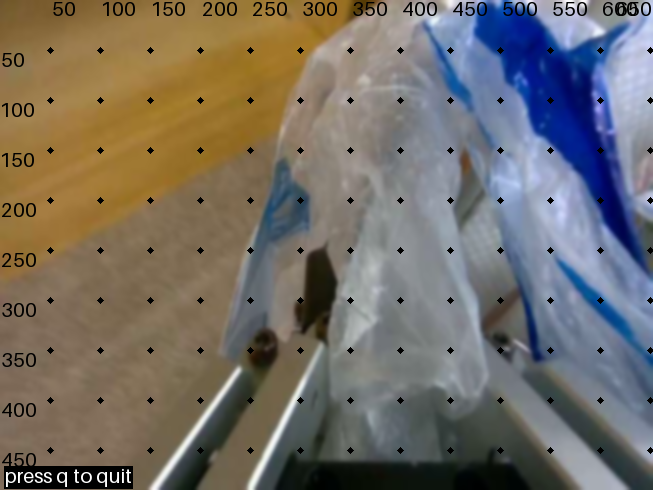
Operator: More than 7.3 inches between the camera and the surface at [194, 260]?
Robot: yes
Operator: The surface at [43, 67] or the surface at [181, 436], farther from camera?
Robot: Seen from the camera, of the surface at [43, 67] and the surface at [181, 436] the further one is the surface at [43, 67].
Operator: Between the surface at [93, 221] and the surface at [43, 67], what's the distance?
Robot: The distance of the surface at [93, 221] from the surface at [43, 67] is about 5.3 inches.
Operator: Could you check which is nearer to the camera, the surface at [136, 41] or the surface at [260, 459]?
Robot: Of the surface at [136, 41] and the surface at [260, 459], the lower depth value goes to the surface at [260, 459].
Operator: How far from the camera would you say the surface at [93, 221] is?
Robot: In this image, the depth of the surface at [93, 221] is roughly 15.5 inches.
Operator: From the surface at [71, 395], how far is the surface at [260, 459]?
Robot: Measured in 3D, the distance from the surface at [71, 395] to the surface at [260, 459] is 15.1 inches.
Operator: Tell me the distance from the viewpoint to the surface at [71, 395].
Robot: From the lens, the surface at [71, 395] is about 13.5 inches away.
